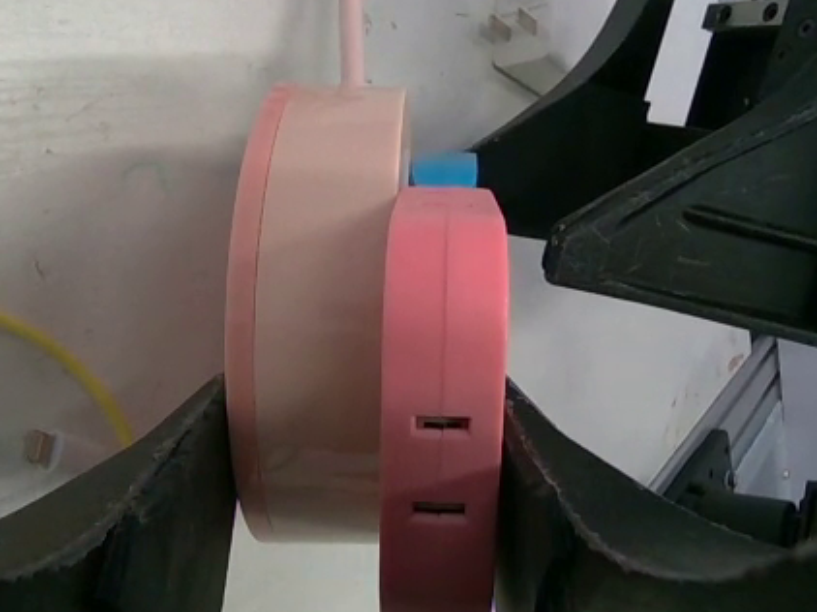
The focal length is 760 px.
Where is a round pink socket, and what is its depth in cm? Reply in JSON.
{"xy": [318, 312], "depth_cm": 12.1}
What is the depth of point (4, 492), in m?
0.16
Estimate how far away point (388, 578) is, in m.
0.12
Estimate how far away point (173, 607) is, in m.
0.09
